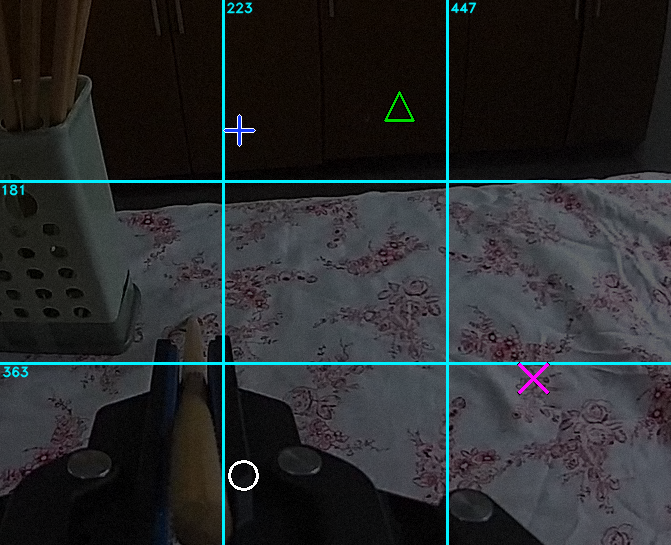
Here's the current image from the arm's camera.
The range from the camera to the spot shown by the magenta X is 0.29 m.
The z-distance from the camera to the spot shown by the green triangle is 1.48 m.
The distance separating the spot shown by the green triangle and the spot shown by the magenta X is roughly 1.30 m.
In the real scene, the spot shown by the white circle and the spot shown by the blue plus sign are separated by 1.45 m, point to point.
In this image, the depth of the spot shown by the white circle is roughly 0.08 m.
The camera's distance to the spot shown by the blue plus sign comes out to 1.45 m.
